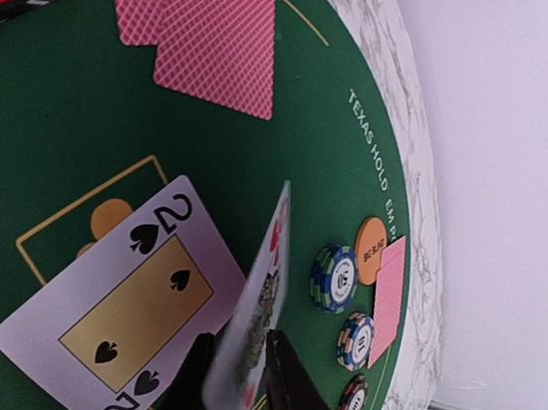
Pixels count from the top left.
To center the red-backed card at pixel column 216, row 51 on the tool axis, the gripper moves 10 mm left and 74 mm up.
The fingertips would draw level with the red-backed card at pixel column 216, row 51 after a forward move of 85 mm.
